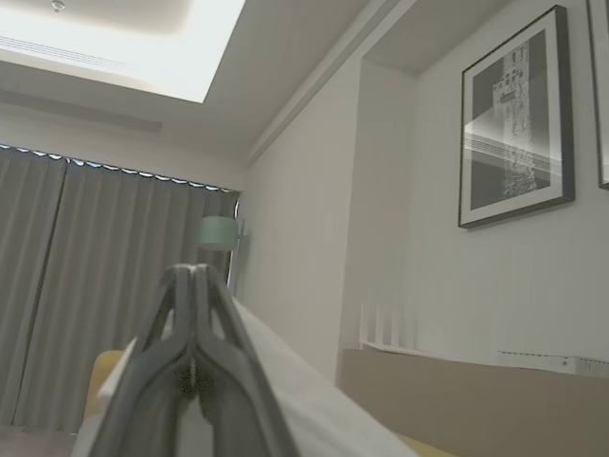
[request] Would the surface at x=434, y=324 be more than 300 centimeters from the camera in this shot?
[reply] no
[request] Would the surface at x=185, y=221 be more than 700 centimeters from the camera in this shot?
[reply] no
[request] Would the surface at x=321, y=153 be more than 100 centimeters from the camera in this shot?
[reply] yes
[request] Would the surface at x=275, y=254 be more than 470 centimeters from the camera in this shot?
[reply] no
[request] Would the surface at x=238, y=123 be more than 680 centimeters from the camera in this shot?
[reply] no
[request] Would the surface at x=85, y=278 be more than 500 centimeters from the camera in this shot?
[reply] no
